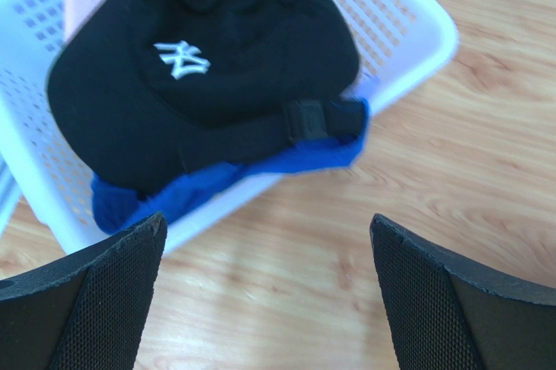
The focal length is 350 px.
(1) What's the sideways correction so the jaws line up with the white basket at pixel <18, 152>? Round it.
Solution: 7 in left
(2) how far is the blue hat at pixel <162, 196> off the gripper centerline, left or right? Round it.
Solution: 3 in left
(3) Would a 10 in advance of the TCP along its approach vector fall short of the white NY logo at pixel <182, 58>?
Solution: nope
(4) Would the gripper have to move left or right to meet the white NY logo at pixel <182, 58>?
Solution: left
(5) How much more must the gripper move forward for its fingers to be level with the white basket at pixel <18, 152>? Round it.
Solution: 3 in
